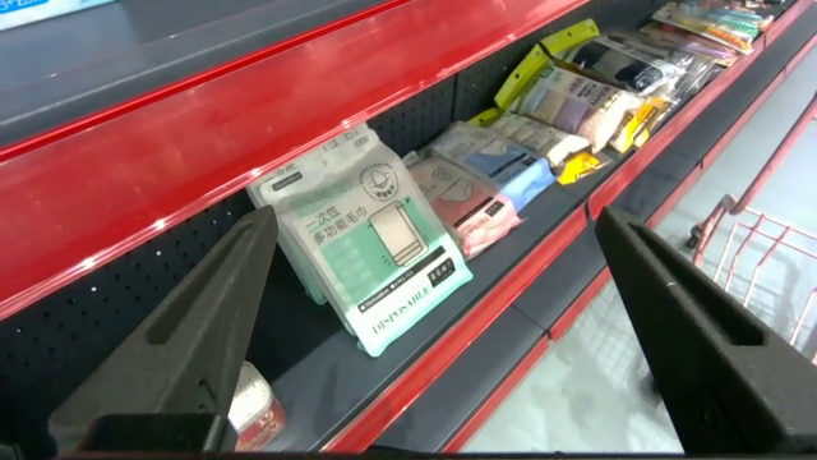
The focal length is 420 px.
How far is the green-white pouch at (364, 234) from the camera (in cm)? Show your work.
Physical span ≈ 17.8 cm
Edge pixels: (314, 271), (422, 193)
Span in the image = sqrt((422 - 314)^2 + (271 - 193)^2) = 133 px
Distance from the camera = focal length * physical span / span in the image = 420 * 17.8 / 133 = 56.2 cm
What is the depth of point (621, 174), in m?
0.740
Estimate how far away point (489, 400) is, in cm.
89.4
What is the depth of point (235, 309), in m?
0.099
